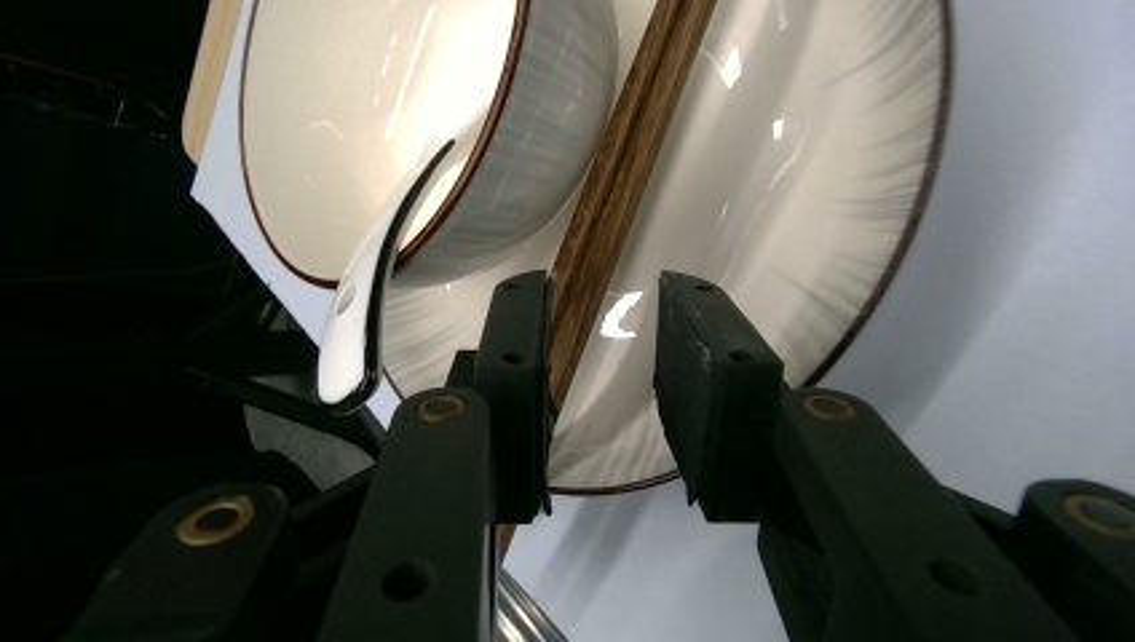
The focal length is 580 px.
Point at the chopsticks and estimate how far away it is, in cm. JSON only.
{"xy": [622, 175], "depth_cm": 13.1}
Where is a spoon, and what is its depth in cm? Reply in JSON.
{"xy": [365, 311], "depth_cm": 10.5}
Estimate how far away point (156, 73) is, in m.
1.451
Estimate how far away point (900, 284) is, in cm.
13.0
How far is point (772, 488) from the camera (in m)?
0.072
